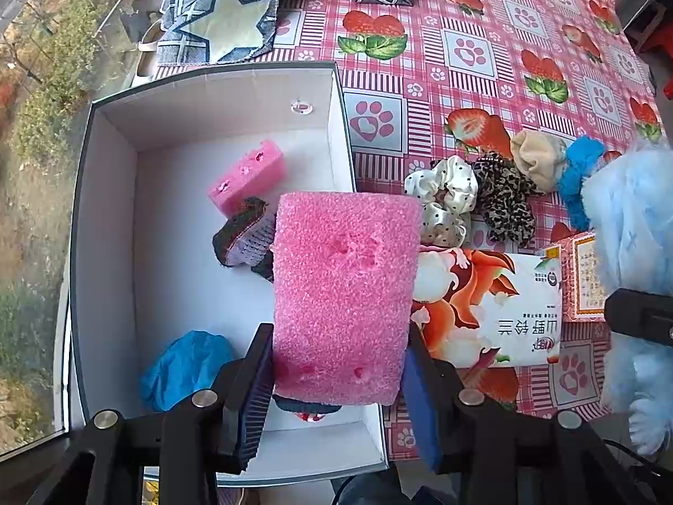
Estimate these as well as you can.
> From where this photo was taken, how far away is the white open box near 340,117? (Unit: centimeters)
Depth: 23.6 cm.
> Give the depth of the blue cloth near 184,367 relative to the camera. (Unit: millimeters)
Somewhere near 227 mm.
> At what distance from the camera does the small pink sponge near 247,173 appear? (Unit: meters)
Around 0.262 m.
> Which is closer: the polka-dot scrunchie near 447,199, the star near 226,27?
Looks like the polka-dot scrunchie.
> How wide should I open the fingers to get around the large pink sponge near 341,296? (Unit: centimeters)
Something like 4.2 cm.
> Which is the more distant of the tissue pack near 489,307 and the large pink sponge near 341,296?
I think the tissue pack.
